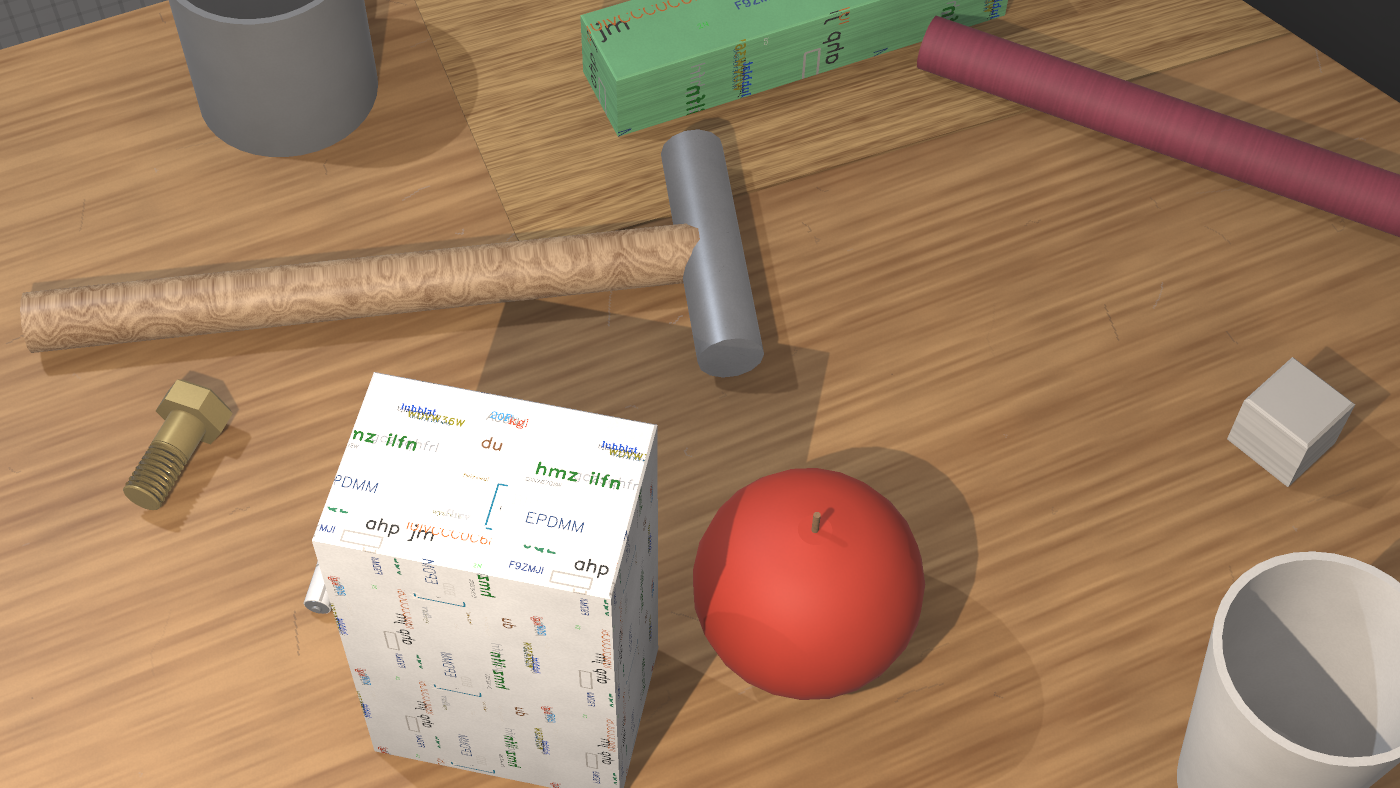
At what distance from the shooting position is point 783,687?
687 millimetres

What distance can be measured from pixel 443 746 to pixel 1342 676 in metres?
0.31

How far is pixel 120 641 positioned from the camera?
733 millimetres

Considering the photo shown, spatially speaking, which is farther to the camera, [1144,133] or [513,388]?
[1144,133]

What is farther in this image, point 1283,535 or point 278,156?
point 278,156

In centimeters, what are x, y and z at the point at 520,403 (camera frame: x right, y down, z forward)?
(-5.5, 0.3, 60.9)

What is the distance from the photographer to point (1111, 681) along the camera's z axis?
28.74 inches

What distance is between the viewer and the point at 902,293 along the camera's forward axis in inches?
32.60

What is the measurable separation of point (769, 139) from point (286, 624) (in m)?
0.30

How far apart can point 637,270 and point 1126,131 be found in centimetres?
22.7

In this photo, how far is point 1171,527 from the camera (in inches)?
30.20

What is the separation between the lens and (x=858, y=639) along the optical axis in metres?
0.67

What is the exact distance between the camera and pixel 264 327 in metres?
0.80

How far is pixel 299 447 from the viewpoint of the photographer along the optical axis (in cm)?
78.1

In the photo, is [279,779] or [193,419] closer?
[279,779]

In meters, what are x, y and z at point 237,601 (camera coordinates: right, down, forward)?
(-0.174, 0.078, 0.743)

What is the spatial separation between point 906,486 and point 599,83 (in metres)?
0.23
